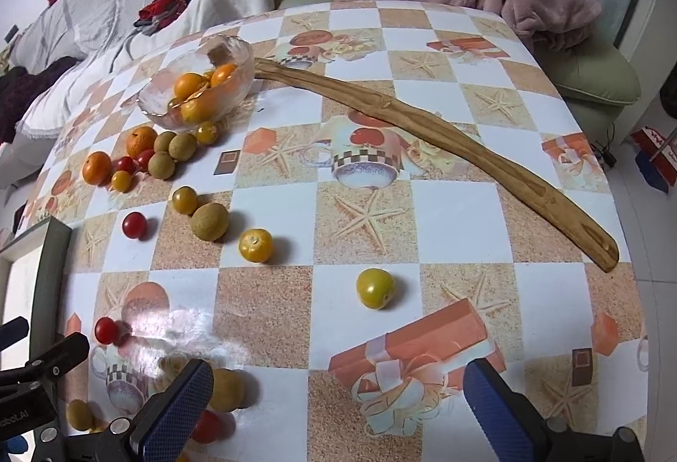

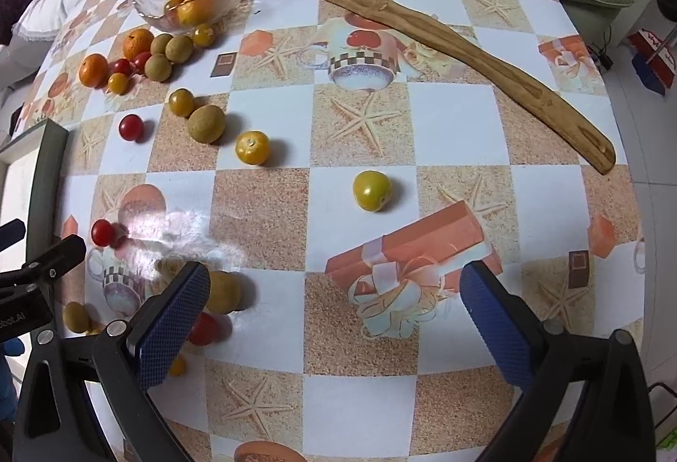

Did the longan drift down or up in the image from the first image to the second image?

up

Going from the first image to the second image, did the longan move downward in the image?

no

